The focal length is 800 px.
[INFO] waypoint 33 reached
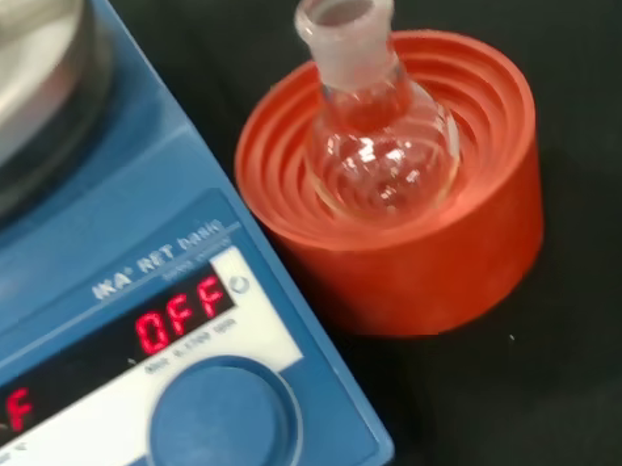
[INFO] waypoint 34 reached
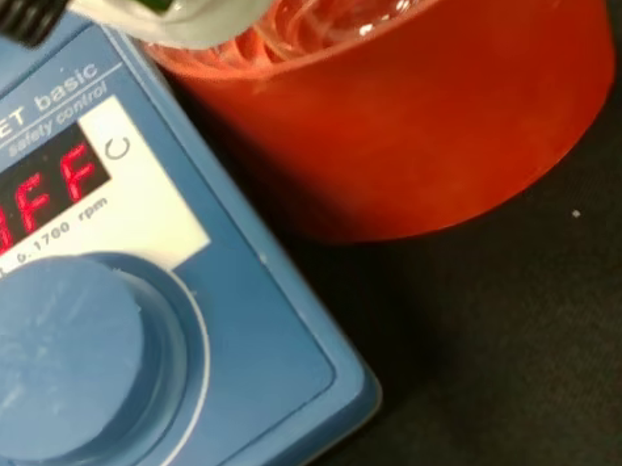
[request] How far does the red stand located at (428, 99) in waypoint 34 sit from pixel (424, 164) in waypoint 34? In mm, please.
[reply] Roughly 15 mm in a straight line.
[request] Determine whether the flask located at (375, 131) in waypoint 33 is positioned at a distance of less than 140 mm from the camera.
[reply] Nope
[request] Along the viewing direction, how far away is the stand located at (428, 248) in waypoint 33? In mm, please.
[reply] About 226 mm.
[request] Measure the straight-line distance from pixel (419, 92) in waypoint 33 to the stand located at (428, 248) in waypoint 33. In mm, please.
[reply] 50 mm or so.
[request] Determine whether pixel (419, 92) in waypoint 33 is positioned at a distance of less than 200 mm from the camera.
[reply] Nope
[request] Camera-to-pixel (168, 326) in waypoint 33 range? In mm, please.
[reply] It's 226 mm away.
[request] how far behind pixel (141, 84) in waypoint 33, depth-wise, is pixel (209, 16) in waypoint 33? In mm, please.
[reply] Pixel (209, 16) in waypoint 33 is farther by 121 mm.
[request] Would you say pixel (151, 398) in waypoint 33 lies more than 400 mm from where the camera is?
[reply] Nope
